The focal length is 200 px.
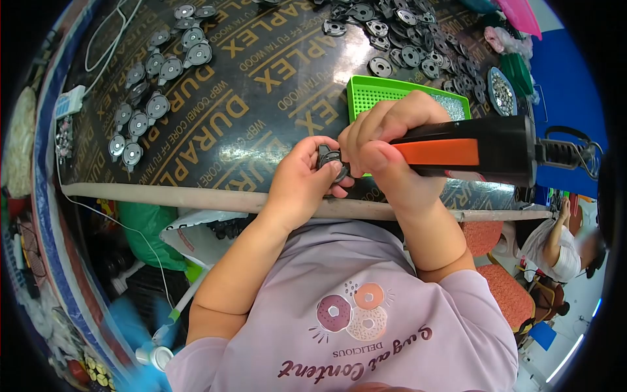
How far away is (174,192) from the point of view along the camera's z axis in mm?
285

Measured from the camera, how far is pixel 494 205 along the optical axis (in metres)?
0.338

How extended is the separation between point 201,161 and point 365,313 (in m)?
0.314

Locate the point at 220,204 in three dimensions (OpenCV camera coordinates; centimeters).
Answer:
(-13.3, 0.7, 29.0)

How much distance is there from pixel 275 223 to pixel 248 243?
48mm

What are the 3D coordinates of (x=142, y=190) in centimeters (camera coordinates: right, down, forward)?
(-30.6, -1.8, 28.1)

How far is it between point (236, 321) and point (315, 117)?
0.323 metres

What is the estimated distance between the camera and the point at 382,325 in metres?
0.180

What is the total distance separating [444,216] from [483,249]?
0.935 meters

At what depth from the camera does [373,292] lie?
0.694 ft

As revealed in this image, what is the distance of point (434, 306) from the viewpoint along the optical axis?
0.548ft

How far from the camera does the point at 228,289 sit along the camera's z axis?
0.250 m

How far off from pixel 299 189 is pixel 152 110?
28.6 cm

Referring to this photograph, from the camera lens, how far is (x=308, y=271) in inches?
11.07

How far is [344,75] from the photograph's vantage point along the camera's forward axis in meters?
0.274

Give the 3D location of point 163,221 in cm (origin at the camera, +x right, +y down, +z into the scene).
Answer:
(-77.5, 11.9, 87.3)

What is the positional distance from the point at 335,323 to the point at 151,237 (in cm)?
101.9

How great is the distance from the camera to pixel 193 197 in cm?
28.6
